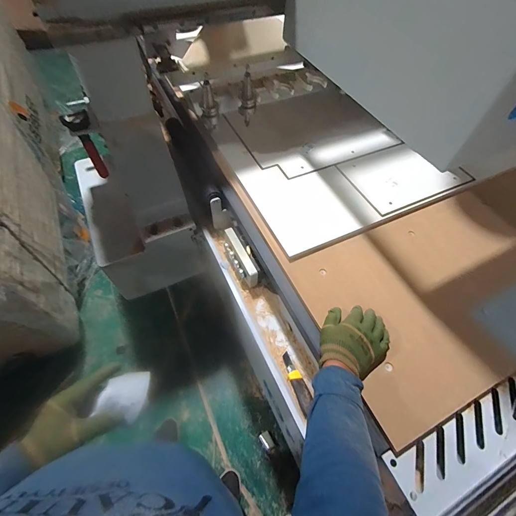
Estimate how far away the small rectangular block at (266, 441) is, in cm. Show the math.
Opposite edges: (262, 432), (271, 450)
True span ≈ 8.8 cm
Apparent span = √((271 - 262)² + (450 - 432)²) = 20 px
Focal length ≈ 290 px
Depth = focal length · true span / apparent span = 290 · 8.8 / 20 = 127.6 cm
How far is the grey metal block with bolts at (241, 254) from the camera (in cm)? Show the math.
Opposite edges: (224, 230), (257, 284)
True span ≈ 18.0 cm
Apparent span = √((257 - 224)² + (284 - 230)²) = 63 px
Depth = focal length · true span / apparent span = 290 · 18.0 / 63 = 82.9 cm
